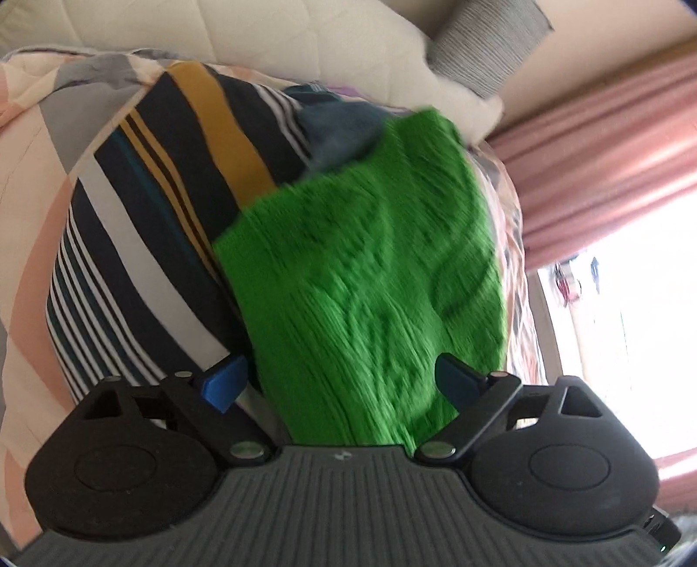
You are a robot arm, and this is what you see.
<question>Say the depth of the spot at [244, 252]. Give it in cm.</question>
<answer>16.2 centimeters.</answer>
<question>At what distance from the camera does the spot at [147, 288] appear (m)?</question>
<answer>0.143 meters from the camera.</answer>
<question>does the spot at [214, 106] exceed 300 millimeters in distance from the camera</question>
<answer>No</answer>
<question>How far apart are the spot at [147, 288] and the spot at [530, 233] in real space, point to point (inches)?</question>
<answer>I get 67.1 inches.</answer>
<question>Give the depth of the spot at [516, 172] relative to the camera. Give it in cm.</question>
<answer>That's 152.7 centimeters.</answer>
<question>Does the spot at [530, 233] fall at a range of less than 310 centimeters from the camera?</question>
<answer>Yes</answer>
